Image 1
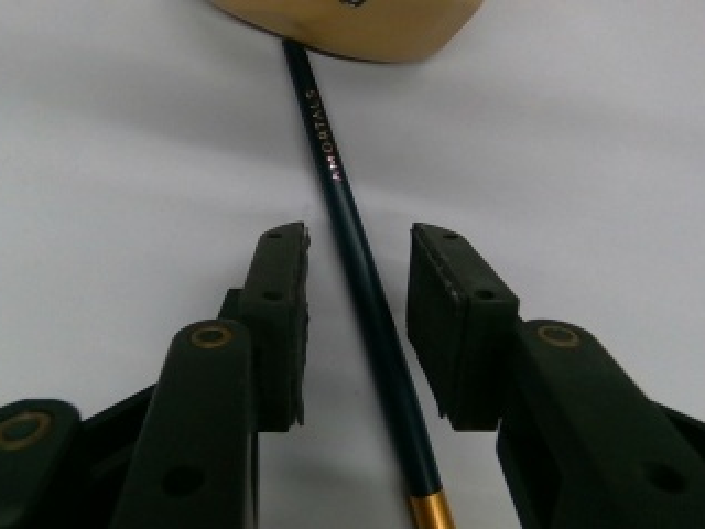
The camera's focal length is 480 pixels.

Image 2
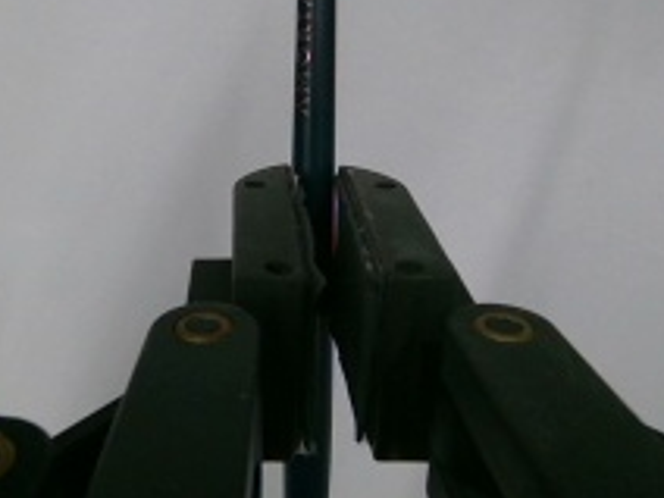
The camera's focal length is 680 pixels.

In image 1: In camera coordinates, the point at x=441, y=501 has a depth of 10.5 centimetres.
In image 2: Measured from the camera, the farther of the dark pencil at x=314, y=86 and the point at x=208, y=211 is the point at x=208, y=211.
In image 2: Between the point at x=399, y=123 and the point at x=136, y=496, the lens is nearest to the point at x=136, y=496.
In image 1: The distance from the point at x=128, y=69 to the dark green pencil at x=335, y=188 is 5.5 centimetres.
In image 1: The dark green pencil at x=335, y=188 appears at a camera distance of 11.1 centimetres.
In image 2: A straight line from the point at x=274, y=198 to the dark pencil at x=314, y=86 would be 1.8 centimetres long.
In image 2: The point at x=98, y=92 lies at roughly 21.5 centimetres from the camera.
